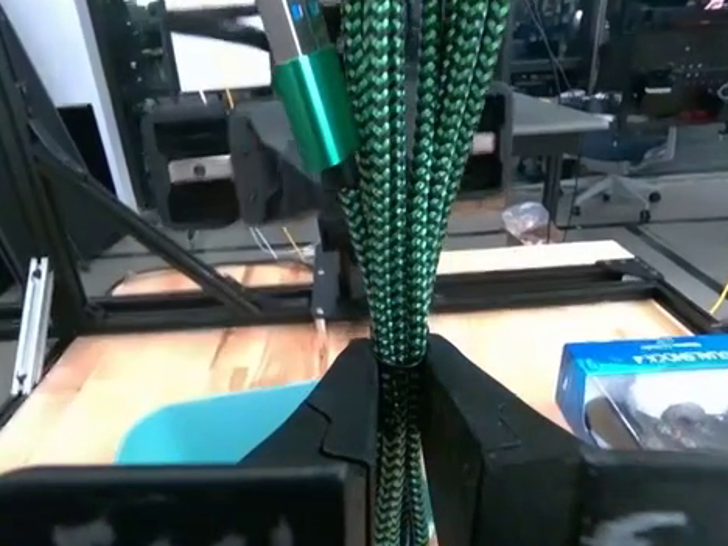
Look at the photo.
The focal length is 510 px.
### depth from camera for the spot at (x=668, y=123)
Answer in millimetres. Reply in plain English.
1990 millimeters.

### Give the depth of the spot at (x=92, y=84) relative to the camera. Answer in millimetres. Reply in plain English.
Maybe 3124 millimeters.

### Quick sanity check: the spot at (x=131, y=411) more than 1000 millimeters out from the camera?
no

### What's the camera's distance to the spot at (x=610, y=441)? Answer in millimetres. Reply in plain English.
378 millimeters or so.

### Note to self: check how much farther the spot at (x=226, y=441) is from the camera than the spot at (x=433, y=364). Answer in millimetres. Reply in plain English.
Close to 295 millimeters.

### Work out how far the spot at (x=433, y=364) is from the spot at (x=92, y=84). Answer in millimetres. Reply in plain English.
I'd say 3717 millimeters.

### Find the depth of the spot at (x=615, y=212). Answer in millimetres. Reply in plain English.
About 3145 millimeters.

